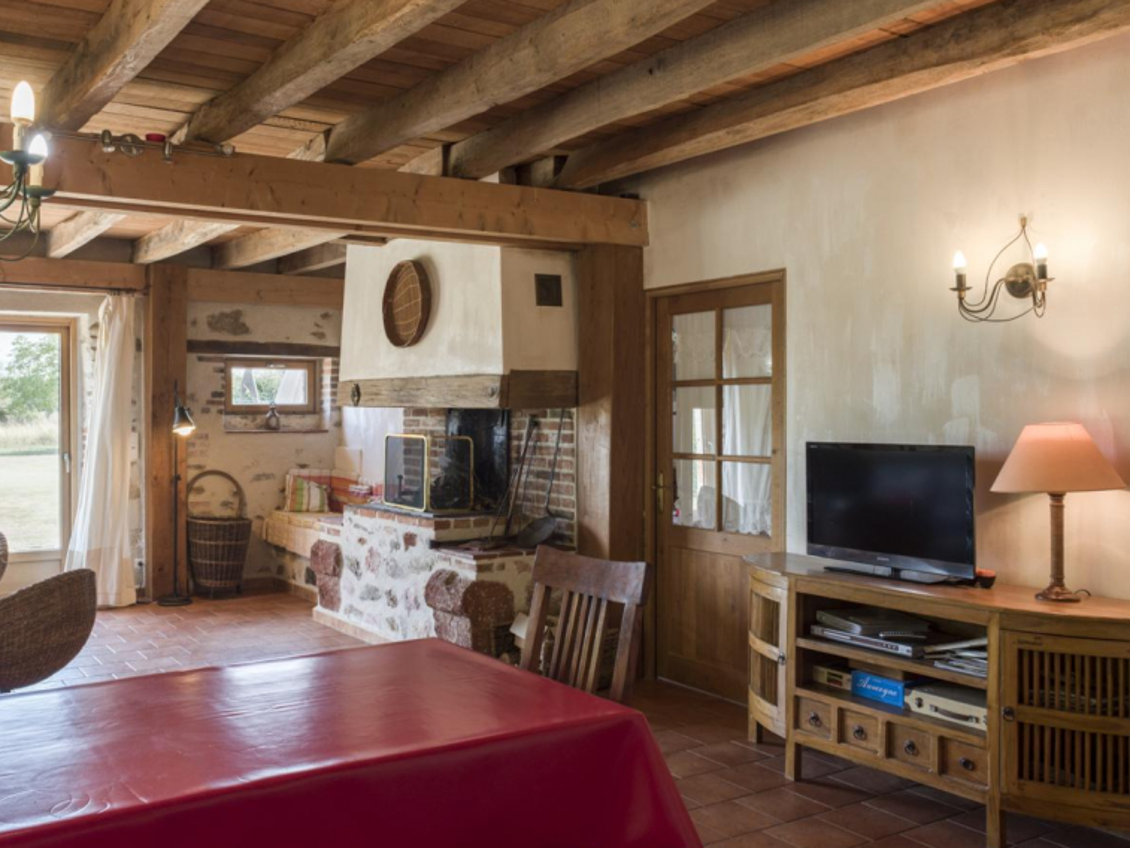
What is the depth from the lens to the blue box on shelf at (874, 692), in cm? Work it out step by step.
Edge pixels: (850, 680), (905, 696)
Real size across the view ≈ 19.9 cm
Size in the image = sqrt((905 - 850)^2 + (696 - 680)^2) = 57 px
Focal length ≈ 1030 px
Depth = focal length * real size / size in the image = 1030 * 19.9 / 57 = 359.6 cm
